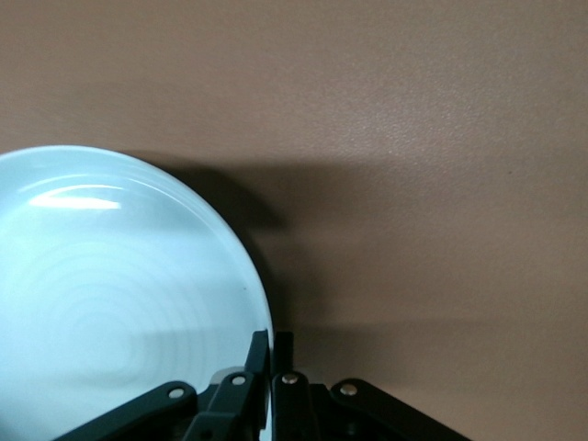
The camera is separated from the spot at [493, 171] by 146 millimetres.
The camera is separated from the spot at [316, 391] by 118 millimetres.
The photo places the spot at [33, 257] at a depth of 161 millimetres.
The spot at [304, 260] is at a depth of 158 millimetres.
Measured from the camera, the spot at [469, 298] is 155 millimetres away.
